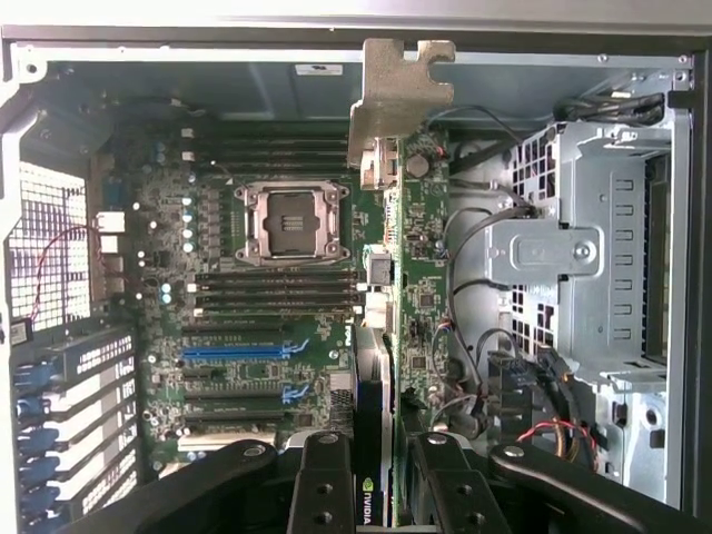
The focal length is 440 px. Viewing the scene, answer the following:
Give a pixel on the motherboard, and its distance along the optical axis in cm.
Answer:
(268, 289), 39.6 cm

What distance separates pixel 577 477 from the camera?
8.9 centimetres

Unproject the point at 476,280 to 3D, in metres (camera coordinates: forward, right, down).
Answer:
(0.414, 0.115, 0.008)

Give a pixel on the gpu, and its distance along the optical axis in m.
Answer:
(422,256), 0.403 m

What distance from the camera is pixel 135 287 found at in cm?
38.9

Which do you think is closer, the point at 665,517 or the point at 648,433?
the point at 665,517

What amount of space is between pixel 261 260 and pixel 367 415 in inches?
11.36

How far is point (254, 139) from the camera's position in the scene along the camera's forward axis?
0.390 metres

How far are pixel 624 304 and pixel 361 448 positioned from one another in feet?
0.965

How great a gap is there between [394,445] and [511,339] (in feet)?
1.017

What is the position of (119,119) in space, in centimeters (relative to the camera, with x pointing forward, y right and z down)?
(35.3, -19.2, -12.4)

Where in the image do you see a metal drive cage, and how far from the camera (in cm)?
(579, 256), 32.9 cm

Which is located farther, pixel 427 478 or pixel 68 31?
pixel 68 31

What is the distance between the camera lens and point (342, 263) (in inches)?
15.72

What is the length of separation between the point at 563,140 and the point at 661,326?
16.2 centimetres

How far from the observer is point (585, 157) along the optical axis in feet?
1.045

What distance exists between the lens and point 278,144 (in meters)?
0.392

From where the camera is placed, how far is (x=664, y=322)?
33.3 centimetres

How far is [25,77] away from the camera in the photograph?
24.1 cm

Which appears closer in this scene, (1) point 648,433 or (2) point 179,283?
(1) point 648,433
